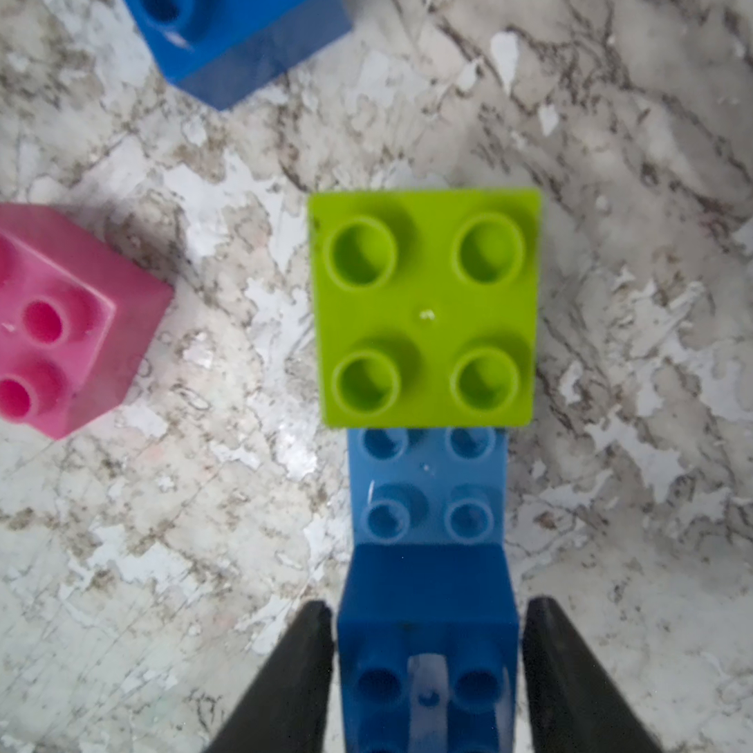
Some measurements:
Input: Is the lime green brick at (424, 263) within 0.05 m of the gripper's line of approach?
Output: No.
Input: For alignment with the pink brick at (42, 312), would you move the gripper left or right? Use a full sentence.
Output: To line up with the pink brick at (42, 312), the gripper must shift left.
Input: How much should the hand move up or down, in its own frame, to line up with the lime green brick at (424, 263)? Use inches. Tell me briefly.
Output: Go 2.7 in up.
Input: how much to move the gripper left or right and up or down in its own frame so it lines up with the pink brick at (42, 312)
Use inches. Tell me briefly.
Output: Move the gripper 2.7 in left and 2.3 in up.
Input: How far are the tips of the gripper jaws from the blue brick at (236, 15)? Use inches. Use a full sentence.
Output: Measured from the fingertips, the blue brick at (236, 15) is 4.3 in away.
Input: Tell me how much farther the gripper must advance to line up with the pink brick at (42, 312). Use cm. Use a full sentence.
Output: Depth-wise, along the approach, the pink brick at (42, 312) lies in front of the fingers by 1.7 cm.
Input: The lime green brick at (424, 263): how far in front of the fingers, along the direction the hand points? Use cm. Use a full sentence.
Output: Depth-wise, along the approach, the lime green brick at (424, 263) lies in front of the fingers by 0.6 cm.
